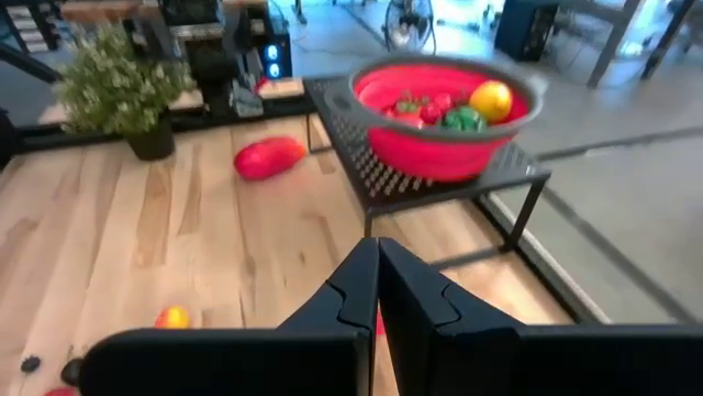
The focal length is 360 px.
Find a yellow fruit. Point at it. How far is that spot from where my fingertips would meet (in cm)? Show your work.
Where the fingertips would meet: at (383, 257), depth ~ 10.9 cm
Yellow fruit: at (491, 97), depth ~ 37.2 cm
Forward = object depth - fingertip depth = 37.2 - 10.9 = 26.3 cm
Right of the fingertips ~ 13.8 cm
Down from the fingertips ~ -12.2 cm
Total distance = sqrt(forward**2 + right**2 + down**2) = sqrt(26.3**2 + 13.8**2 + (-12.2)**2) = 32.1 cm
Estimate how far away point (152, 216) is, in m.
0.517
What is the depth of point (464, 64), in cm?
43.1
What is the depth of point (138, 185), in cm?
56.7
